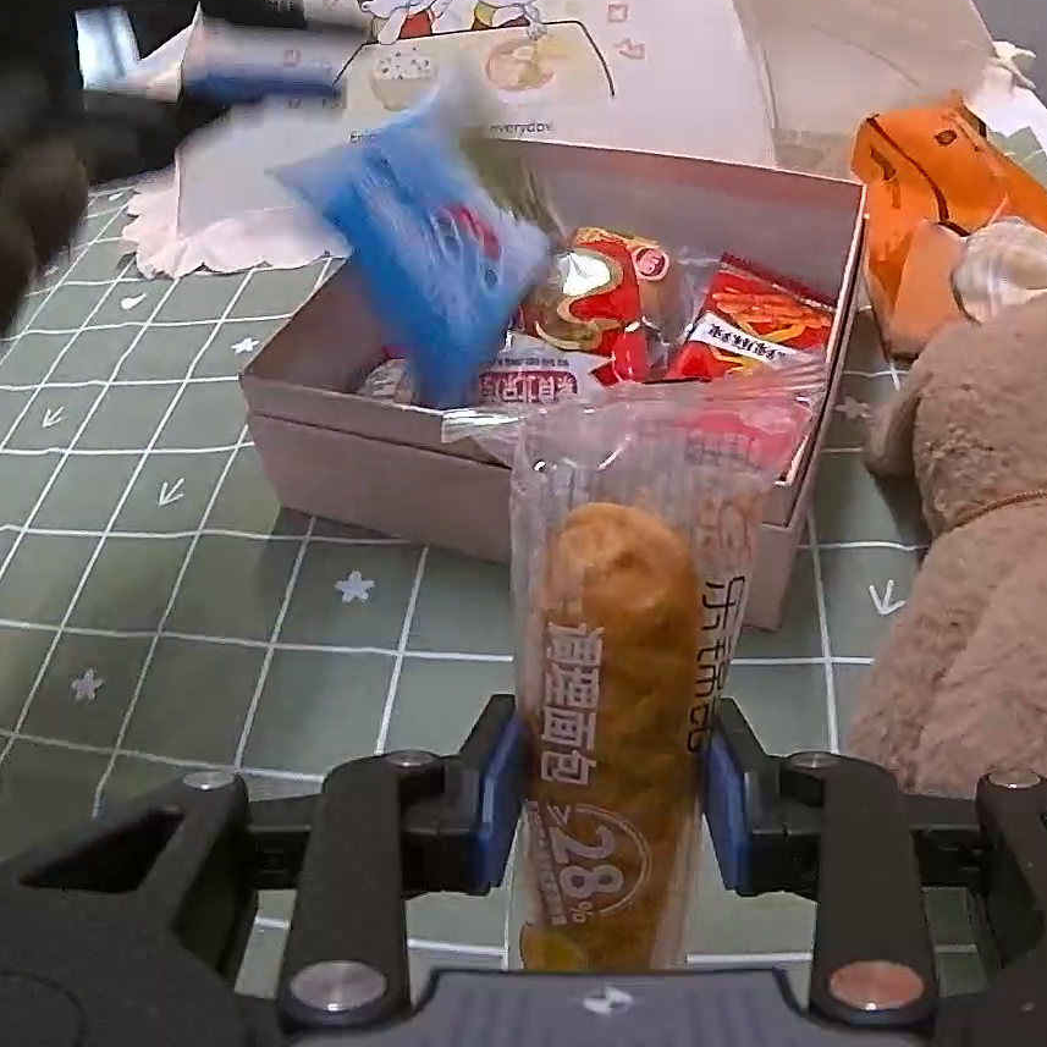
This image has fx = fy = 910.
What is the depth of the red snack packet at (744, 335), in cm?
38.5
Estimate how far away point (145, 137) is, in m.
0.261
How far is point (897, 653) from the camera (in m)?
0.240
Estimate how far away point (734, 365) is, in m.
0.358
